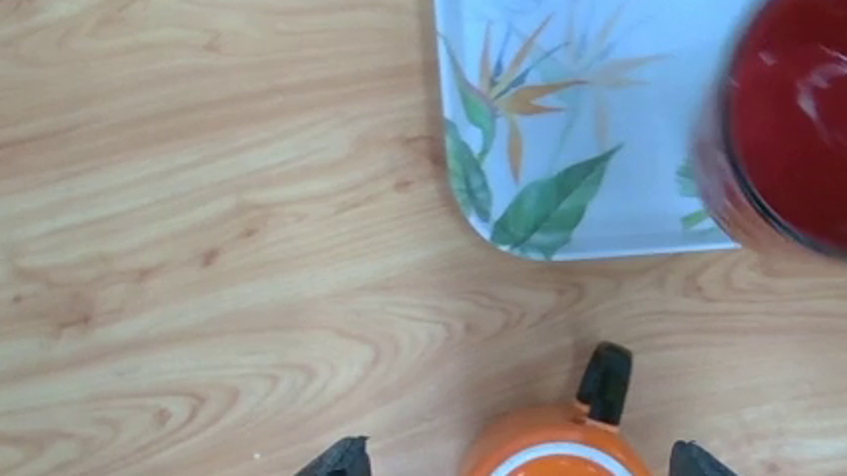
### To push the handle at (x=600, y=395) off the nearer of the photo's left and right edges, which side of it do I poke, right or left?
left

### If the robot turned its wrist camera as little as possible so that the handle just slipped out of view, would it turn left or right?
left

